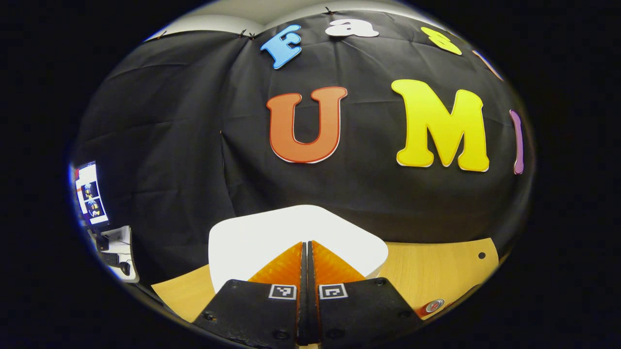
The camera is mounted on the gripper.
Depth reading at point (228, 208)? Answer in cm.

70 centimetres.

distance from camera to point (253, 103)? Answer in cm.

57 centimetres.

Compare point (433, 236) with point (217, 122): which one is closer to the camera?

Point (433, 236).

